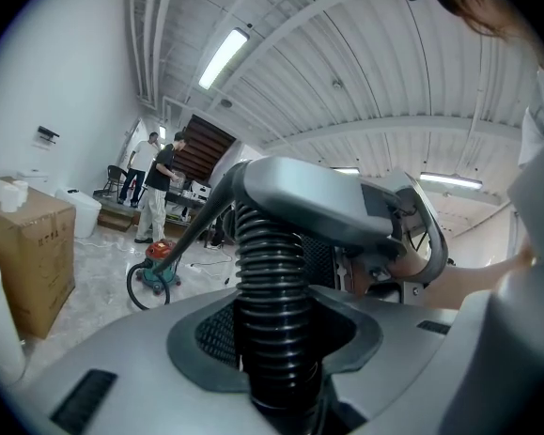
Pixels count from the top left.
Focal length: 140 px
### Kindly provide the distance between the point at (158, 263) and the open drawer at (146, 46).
no open drawer visible

### The point at (294, 329) — depth?
about 6.6 centimeters

### Is the camera closer to the hose at (272, 298) than to the point at (208, 101)?
yep

